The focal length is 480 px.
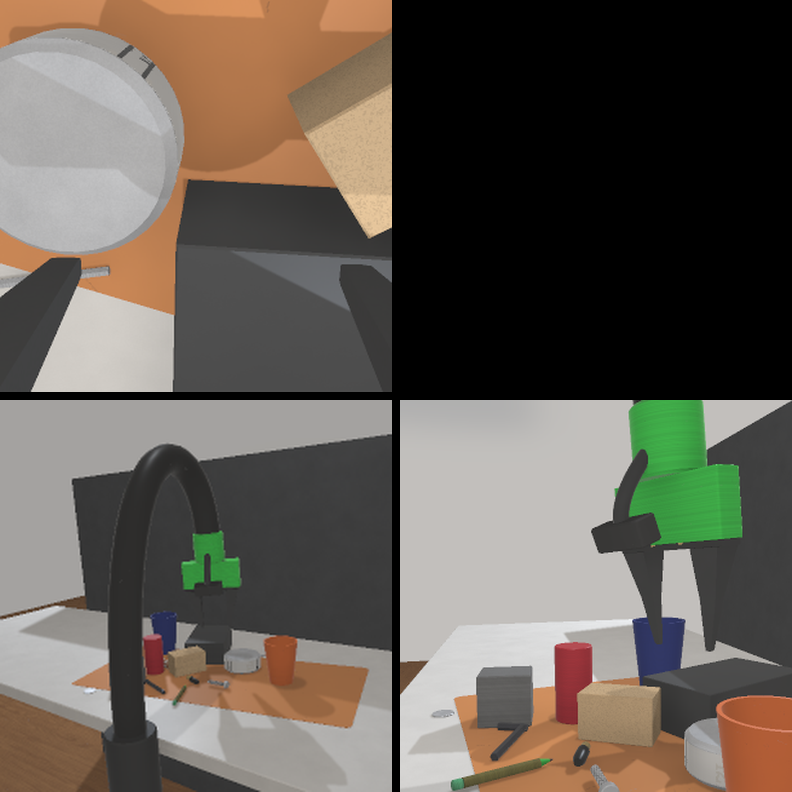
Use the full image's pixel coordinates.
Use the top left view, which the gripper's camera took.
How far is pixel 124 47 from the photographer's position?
0.574 ft

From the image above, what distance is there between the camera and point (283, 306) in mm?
171

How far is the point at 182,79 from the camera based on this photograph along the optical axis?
19.2cm

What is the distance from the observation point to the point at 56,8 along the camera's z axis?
7.20 inches

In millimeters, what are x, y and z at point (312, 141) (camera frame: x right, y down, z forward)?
(36, -17, 149)

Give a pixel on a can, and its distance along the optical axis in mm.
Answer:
(67, 141), 170 mm

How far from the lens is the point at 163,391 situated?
0.27 meters

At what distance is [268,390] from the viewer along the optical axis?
189 millimetres

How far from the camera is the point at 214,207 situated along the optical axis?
0.619 ft

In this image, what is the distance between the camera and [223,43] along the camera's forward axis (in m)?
0.18
